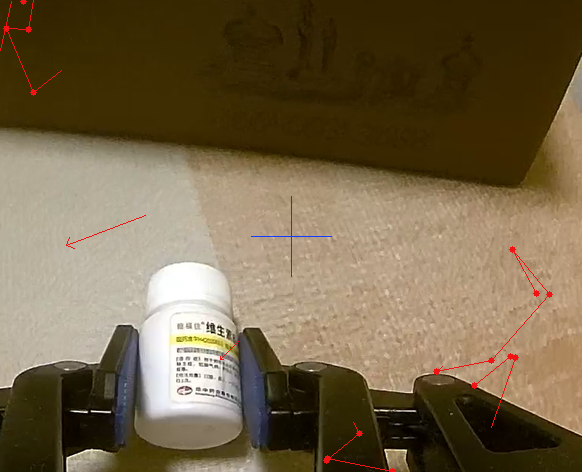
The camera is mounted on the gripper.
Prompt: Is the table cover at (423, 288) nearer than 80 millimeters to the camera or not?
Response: no

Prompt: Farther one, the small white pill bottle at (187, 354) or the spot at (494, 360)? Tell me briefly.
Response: It's the spot at (494, 360).

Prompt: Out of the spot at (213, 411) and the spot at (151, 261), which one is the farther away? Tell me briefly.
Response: The more distant is the spot at (151, 261).

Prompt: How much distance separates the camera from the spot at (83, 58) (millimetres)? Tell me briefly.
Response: Looks like 193 millimeters.

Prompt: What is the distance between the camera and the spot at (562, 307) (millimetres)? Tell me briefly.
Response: 193 millimeters, roughly.

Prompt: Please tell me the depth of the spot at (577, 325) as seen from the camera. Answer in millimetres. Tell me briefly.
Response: Close to 189 millimeters.

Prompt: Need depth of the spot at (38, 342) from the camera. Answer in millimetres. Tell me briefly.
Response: It's roughly 173 millimeters from the lens.

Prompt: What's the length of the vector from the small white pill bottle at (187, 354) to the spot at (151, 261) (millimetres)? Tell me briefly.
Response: Around 77 millimeters, point to point.

